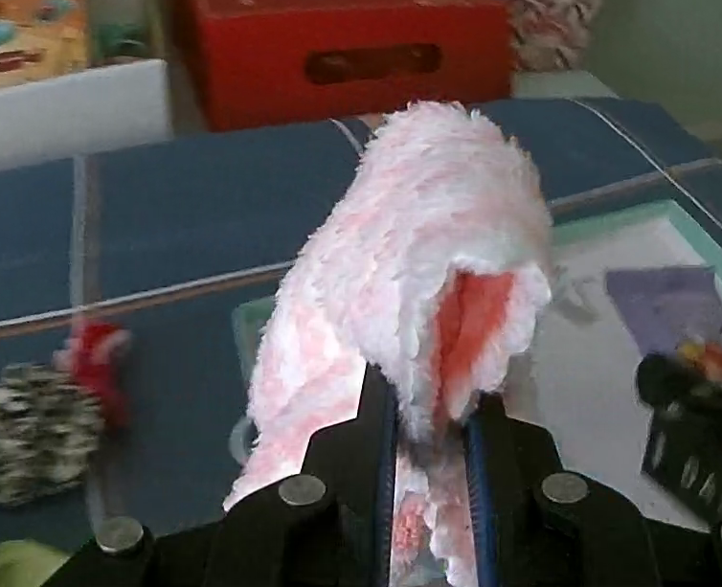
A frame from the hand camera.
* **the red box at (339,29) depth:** 50.3 centimetres
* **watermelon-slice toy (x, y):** watermelon-slice toy not found
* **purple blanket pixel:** can't see any purple blanket
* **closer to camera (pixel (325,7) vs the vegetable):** no vegetable visible
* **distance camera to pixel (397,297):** 10.1 centimetres
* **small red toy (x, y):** (100,349)
